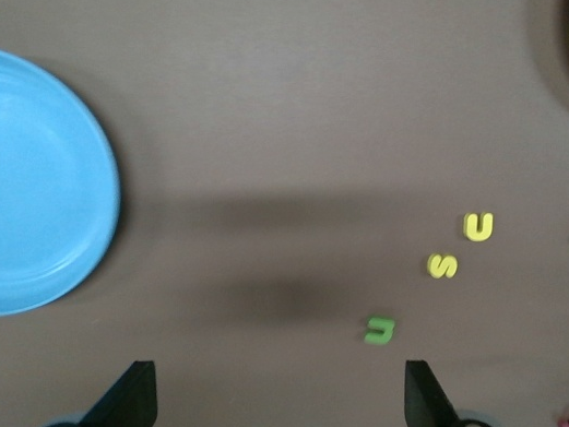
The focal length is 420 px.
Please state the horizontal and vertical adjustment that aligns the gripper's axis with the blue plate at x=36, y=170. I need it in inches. left: 7.8 inches, up: 3.0 inches
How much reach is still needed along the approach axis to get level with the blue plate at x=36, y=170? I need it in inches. about 6.5 inches
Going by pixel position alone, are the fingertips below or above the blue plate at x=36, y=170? below
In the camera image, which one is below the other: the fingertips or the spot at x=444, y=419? the spot at x=444, y=419
